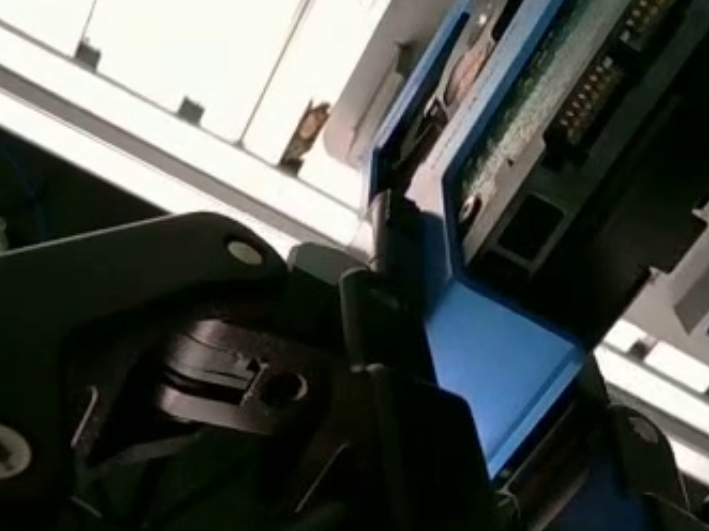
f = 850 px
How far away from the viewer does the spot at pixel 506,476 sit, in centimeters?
It's roughly 13.0 cm from the lens.
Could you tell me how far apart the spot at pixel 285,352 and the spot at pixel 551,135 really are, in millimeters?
I get 49 mm.
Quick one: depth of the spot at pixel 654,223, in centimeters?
11.5 cm from the camera.
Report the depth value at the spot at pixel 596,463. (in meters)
The spot at pixel 596,463 sits about 0.118 m away.
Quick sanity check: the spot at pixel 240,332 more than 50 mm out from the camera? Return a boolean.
True
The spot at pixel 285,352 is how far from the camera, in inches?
Estimated at 4.3 in.
